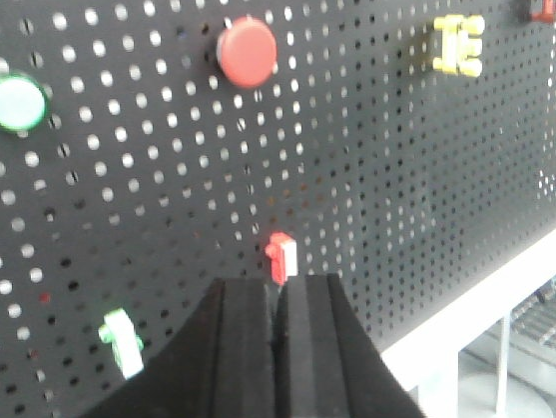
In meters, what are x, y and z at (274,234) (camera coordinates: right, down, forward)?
(-0.003, 0.019, 0.365)

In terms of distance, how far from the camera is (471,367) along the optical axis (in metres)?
1.566

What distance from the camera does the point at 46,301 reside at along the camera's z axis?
0.924 ft

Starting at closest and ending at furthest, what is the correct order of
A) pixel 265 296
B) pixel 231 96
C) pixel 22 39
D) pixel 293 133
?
pixel 265 296 < pixel 22 39 < pixel 231 96 < pixel 293 133

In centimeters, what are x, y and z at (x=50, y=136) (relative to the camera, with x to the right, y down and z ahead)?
(-11.8, -3.8, 25.4)

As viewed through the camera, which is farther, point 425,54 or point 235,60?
point 425,54

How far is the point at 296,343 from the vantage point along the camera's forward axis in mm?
87

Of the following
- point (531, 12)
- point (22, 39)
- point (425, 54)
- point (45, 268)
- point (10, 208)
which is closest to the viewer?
point (22, 39)

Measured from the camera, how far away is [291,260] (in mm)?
360

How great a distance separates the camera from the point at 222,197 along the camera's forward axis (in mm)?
327

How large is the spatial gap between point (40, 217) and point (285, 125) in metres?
0.165

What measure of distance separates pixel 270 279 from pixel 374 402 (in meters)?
0.305

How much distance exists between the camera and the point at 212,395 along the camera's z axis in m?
0.074

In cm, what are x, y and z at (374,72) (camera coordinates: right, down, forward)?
(7.5, -10.5, 37.4)

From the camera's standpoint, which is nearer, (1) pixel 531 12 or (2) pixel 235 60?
(2) pixel 235 60

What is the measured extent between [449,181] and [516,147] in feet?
0.394

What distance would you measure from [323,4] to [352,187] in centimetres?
14.5

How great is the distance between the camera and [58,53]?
24.4 centimetres

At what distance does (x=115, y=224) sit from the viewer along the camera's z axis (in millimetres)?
289

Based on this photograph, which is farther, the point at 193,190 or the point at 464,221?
the point at 464,221

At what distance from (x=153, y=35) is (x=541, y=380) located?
1512 millimetres

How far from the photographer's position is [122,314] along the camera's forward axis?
0.999 feet

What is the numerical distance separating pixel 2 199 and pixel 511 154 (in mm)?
497
